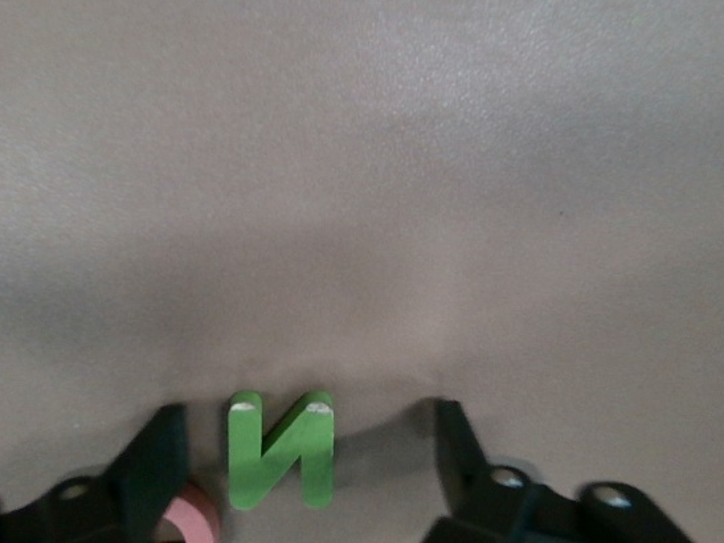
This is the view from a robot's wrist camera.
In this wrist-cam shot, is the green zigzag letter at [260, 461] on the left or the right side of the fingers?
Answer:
left
